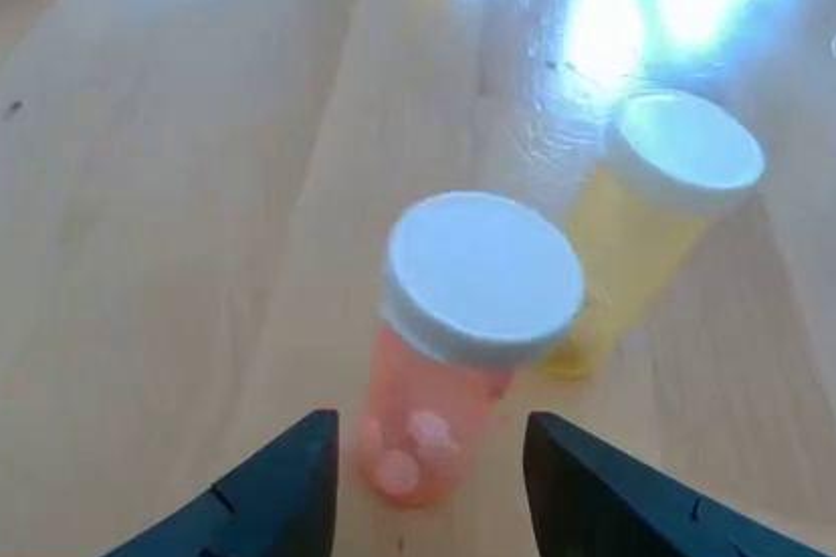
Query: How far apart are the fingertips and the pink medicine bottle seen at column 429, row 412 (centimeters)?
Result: 0.8 cm.
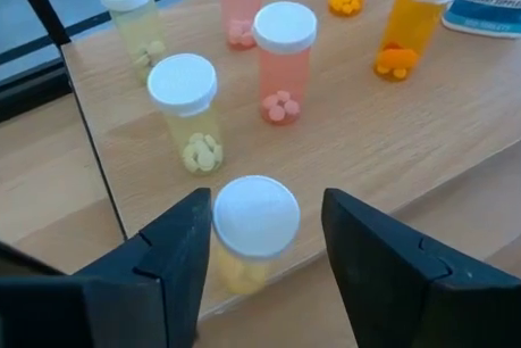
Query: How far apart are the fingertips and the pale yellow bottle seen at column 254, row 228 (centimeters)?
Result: 0.6 cm.
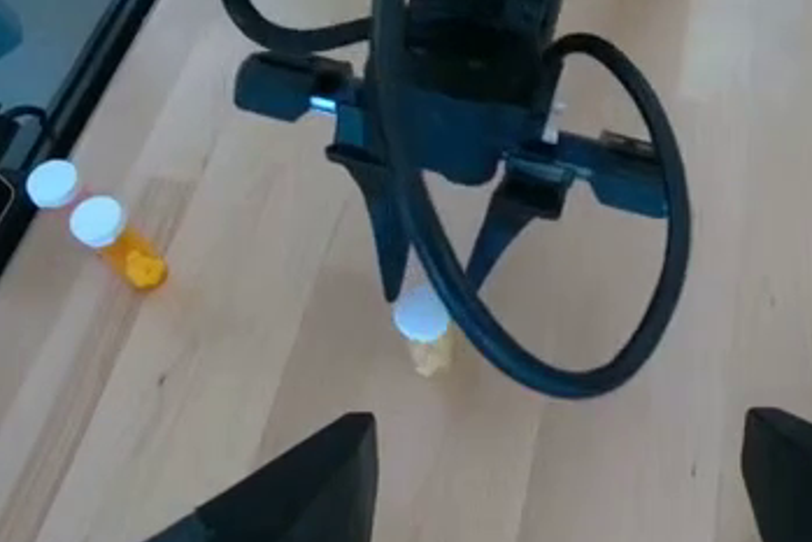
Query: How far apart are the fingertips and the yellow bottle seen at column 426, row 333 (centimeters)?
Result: 25.5 cm.
